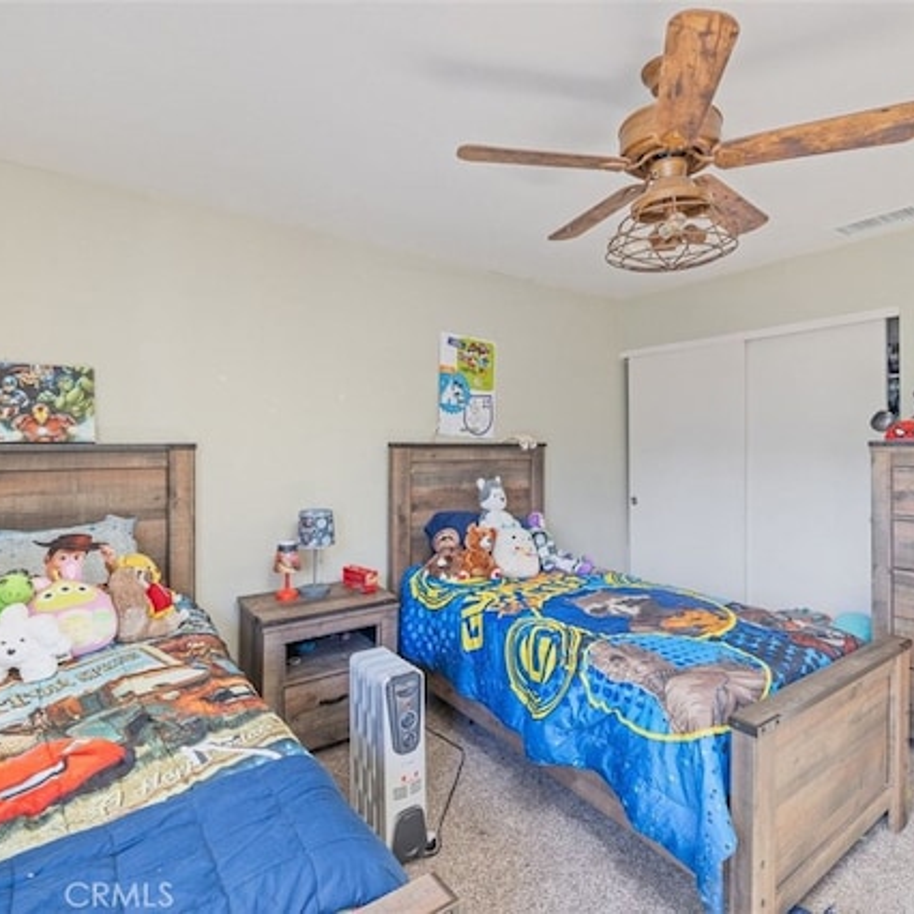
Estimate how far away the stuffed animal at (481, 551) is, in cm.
295.5
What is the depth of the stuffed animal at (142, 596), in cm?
203.7
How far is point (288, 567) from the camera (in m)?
2.674
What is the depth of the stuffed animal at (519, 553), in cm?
298.2
